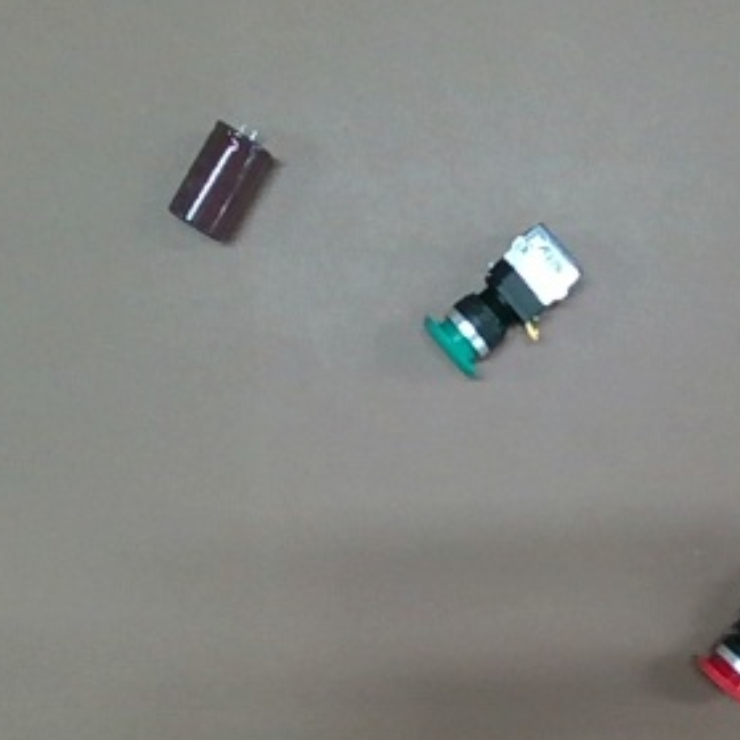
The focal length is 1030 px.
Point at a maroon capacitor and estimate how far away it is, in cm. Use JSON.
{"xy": [226, 179], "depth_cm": 50.0}
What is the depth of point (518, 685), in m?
0.568
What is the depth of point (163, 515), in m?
0.550
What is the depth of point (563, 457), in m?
0.547
